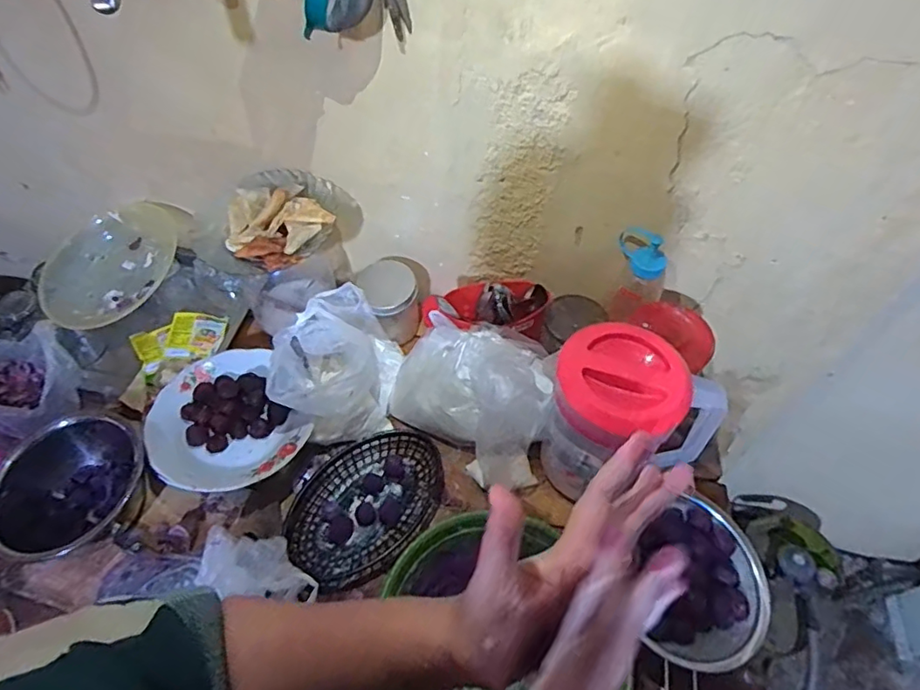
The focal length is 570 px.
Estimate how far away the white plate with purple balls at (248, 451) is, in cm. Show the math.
Opposite edges: (143, 431), (271, 357)
Actual size ≈ 19.1 cm
Size in pixels = sqrt((271 - 143)^2 + (431 - 357)^2) = 148 px
Depth = focal length * actual size / size in pixels = 570 * 19.1 / 148 = 73.6 cm
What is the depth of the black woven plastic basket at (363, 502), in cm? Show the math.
Opposite edges: (431, 439), (301, 570)
Actual size ≈ 23.5 cm
Size in pixels = sqrt((431 - 301)^2 + (570 - 439)^2) = 185 px
Depth = focal length * actual size / size in pixels = 570 * 23.5 / 185 = 72.4 cm
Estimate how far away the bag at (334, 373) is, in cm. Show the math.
Opposite edges: (346, 282), (346, 441)
Actual size ≈ 21.6 cm
Size in pixels = 441 - 282 = 159 px
Depth = focal length * actual size / size in pixels = 570 * 21.6 / 159 = 77.4 cm
